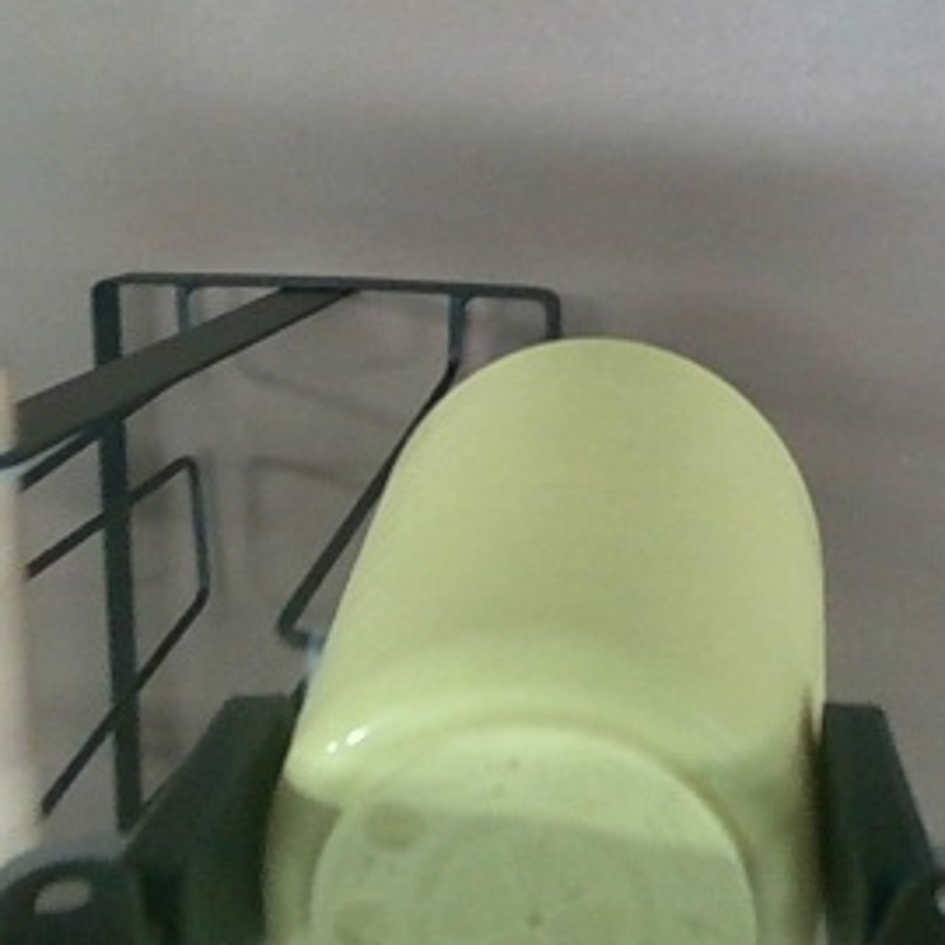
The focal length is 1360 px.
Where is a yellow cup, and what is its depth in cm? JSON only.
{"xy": [540, 883], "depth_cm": 12.7}
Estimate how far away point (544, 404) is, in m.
0.188
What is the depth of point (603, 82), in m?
0.362
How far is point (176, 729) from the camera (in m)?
0.404
